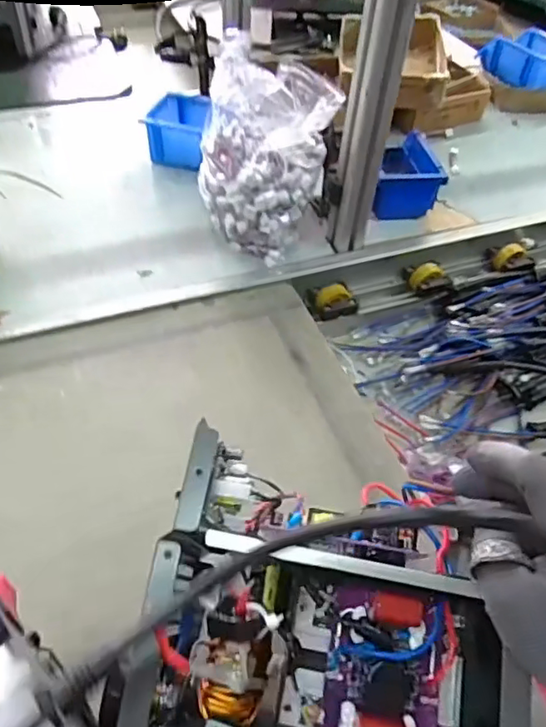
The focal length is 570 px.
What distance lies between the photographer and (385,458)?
57.0 centimetres

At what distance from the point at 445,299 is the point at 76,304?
481 millimetres

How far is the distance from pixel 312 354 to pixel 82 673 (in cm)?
45.7

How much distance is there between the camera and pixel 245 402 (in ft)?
2.03

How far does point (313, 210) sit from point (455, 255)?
0.23 meters

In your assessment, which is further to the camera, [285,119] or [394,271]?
[394,271]

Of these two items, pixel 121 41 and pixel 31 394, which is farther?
pixel 121 41

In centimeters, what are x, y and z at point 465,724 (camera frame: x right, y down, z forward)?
(10.8, 20.2, 32.0)

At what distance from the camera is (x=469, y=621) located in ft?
1.11

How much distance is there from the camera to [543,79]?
3.518 feet

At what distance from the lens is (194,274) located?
73.2cm

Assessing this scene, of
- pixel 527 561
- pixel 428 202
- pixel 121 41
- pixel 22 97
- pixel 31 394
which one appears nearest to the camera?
pixel 527 561

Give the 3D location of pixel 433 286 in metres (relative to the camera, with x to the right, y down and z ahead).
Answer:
(0.221, -0.106, 0.793)

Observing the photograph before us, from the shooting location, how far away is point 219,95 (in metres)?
0.71

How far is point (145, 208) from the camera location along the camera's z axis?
2.694 feet

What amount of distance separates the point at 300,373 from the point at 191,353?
127 mm

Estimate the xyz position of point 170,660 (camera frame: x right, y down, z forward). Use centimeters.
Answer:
(-5.2, 15.1, 29.2)

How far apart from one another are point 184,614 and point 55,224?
57.4 centimetres

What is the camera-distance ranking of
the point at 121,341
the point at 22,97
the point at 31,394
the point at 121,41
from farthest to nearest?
the point at 121,41 → the point at 22,97 → the point at 121,341 → the point at 31,394

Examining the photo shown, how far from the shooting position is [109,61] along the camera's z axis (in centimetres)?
111.8

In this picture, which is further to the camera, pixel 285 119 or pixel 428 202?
pixel 428 202

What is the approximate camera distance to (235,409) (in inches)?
24.05

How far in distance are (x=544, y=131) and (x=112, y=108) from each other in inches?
31.57
